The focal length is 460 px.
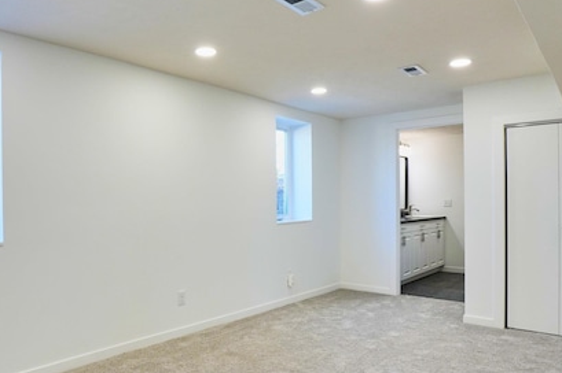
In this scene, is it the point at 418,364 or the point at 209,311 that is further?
the point at 209,311

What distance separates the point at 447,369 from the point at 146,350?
2275 mm

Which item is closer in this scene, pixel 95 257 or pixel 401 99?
pixel 95 257

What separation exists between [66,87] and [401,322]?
3.72m

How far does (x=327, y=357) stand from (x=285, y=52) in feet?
7.71

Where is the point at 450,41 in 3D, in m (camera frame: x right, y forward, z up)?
(1.16, 3.44, 1.01)

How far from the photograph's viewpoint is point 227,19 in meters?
2.87

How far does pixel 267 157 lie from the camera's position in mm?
5158

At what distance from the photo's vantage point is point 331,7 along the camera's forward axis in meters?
2.74

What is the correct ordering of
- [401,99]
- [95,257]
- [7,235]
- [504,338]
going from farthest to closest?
1. [401,99]
2. [504,338]
3. [95,257]
4. [7,235]

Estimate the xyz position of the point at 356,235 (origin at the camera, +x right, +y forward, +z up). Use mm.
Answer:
(989, 6319, -661)

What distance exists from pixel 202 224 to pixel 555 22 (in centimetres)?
303

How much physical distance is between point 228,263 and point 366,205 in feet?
7.88

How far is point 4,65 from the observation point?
2868 mm

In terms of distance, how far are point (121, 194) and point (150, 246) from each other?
524 mm

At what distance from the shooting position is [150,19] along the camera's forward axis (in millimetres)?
2817

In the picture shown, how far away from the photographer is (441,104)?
5645mm

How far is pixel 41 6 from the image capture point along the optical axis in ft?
8.31

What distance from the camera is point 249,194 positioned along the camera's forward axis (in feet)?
16.1

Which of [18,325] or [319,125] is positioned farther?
[319,125]

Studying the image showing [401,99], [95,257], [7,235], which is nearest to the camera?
[7,235]

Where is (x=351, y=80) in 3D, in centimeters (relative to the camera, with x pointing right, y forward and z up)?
(63, 440, 98)

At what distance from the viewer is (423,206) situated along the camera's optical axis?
862cm
